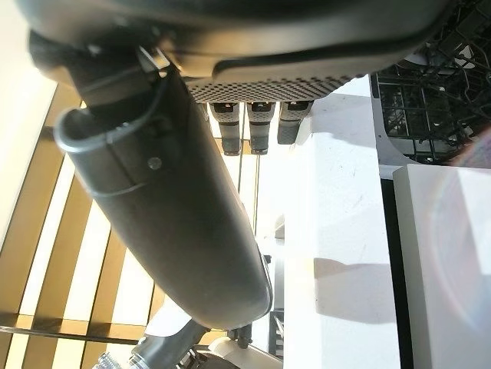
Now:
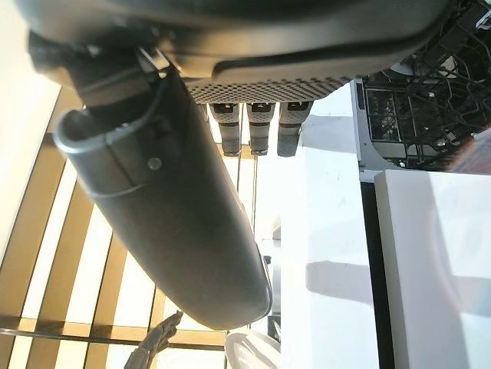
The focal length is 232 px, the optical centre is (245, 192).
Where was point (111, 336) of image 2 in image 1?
[109, 334]
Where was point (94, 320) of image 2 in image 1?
[92, 318]
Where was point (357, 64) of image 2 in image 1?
on the gripper
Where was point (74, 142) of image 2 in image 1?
on the gripper
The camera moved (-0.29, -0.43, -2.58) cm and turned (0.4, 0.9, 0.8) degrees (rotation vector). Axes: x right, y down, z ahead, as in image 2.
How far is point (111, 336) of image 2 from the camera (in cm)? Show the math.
In image 1: (109, 334)
Lens distortion: small
Without the rotation = (109, 334) rotated by (-0.4, -0.9, -0.8) degrees = (105, 340)
Disparity in x = 105 - 111 = -6 px, too small to triangulate
Estimated depth ≈ 76.4 cm
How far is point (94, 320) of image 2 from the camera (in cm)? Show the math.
In image 1: (92, 318)
Lens distortion: small
Without the rotation = (92, 318) rotated by (-0.4, -0.9, -0.8) degrees = (88, 324)
Disparity in x = 88 - 94 = -6 px, too small to triangulate
Estimated depth ≈ 77.4 cm
